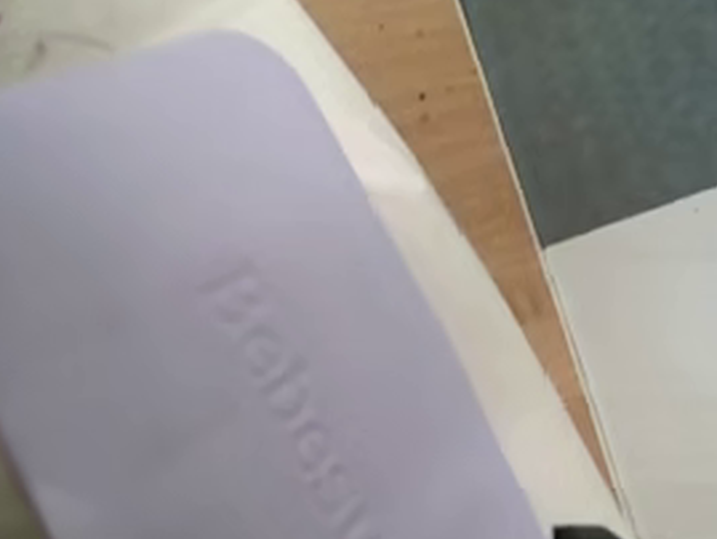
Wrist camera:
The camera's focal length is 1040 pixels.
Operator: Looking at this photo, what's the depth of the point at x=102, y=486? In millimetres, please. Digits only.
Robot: 119
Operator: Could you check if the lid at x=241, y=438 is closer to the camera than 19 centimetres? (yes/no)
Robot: Yes.
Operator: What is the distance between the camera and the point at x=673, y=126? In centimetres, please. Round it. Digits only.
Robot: 24
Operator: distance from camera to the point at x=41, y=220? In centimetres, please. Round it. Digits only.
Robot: 12
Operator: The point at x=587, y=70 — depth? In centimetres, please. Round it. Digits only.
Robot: 25
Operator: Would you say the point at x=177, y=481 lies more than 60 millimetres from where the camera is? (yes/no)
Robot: Yes.
